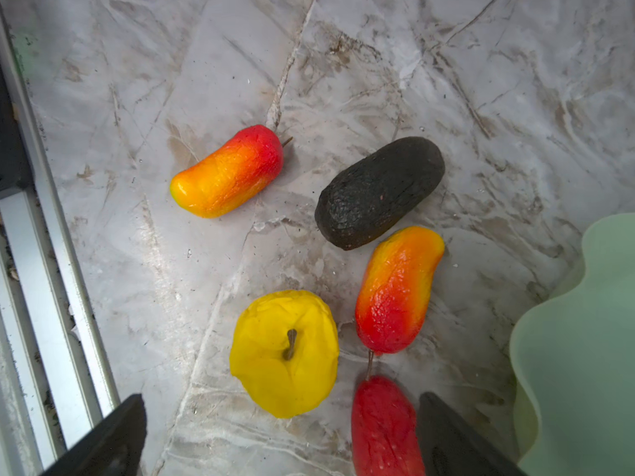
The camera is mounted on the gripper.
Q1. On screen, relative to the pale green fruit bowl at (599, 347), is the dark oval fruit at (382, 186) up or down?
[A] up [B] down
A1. A

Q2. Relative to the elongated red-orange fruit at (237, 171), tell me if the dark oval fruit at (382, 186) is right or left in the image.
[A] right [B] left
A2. A

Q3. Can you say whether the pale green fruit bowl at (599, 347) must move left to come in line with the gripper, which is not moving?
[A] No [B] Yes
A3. B

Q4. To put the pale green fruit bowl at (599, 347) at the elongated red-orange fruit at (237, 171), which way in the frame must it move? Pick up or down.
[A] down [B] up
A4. B

